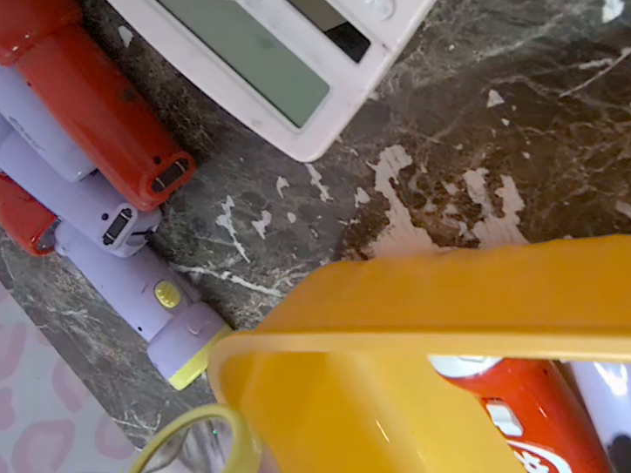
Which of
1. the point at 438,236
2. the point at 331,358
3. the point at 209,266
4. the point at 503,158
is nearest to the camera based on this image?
the point at 503,158

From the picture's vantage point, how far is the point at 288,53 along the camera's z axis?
213 mm

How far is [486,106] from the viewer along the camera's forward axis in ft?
0.639

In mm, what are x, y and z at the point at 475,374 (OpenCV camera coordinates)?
(58, 45, 209)

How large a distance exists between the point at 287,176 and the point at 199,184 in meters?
0.067

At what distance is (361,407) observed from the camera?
0.311 m

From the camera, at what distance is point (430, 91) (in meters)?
0.206

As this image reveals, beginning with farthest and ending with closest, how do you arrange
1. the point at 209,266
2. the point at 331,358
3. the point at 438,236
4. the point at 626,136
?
the point at 209,266
the point at 331,358
the point at 438,236
the point at 626,136

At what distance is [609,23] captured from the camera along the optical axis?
155mm

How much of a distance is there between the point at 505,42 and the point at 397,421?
7.95 inches

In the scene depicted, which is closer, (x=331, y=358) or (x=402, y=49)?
(x=402, y=49)

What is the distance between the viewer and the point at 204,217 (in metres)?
0.341

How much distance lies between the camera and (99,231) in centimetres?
32.6

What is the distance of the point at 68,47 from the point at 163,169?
0.067m

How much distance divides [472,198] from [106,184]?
0.622 feet

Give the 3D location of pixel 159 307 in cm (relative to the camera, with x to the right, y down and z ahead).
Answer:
(-8.7, 3.6, 37.0)

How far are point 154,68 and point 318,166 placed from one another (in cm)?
10.5

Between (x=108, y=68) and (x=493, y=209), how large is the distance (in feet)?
0.645

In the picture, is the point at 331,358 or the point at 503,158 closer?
the point at 503,158

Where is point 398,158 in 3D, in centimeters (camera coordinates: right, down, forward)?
(3.4, -3.0, 23.1)

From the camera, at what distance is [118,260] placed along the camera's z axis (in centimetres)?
35.9

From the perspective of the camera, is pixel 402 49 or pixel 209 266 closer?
pixel 402 49

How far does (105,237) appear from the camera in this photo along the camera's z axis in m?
0.328
